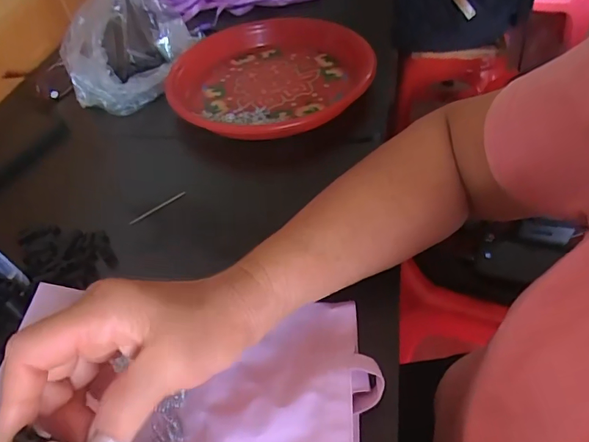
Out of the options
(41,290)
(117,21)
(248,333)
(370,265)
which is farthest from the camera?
(117,21)

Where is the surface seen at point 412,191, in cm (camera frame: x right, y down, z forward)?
(8.3, -2.1, 32.3)

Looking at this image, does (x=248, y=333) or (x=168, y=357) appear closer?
(x=168, y=357)

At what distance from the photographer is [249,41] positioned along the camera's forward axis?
0.606 metres

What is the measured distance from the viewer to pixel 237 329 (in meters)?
0.243

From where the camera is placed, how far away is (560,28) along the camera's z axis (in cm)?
191.6

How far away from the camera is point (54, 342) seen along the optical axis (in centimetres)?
20.6

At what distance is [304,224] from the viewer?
30.4cm

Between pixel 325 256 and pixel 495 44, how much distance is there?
1.106 metres

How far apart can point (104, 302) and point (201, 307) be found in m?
0.045

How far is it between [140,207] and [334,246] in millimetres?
225

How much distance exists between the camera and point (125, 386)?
21.4 centimetres

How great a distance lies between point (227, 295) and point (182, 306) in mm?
29

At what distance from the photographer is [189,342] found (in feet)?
0.727

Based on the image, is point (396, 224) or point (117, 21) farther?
point (117, 21)

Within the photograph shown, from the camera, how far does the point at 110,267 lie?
1.274ft

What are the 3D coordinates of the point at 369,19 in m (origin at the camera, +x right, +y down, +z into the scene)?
(0.171, -0.457, 1.036)

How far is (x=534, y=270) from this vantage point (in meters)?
0.641

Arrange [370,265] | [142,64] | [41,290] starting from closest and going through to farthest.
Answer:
[370,265]
[41,290]
[142,64]

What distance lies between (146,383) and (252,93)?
0.387m

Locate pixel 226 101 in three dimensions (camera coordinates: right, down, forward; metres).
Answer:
(-0.079, -0.139, 0.528)

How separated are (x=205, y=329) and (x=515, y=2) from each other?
42.54 inches

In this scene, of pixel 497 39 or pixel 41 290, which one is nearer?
pixel 41 290
